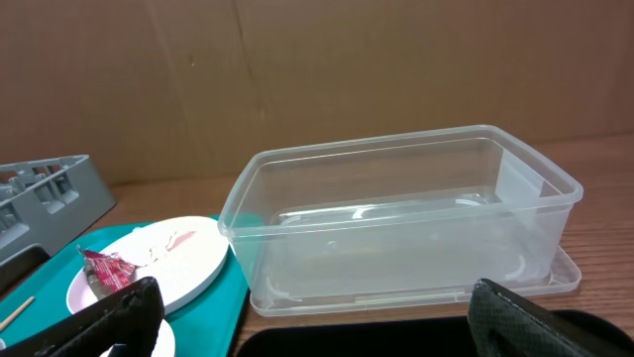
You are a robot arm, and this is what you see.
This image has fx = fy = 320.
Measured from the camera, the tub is 263 mm away.
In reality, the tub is 283 mm wide.
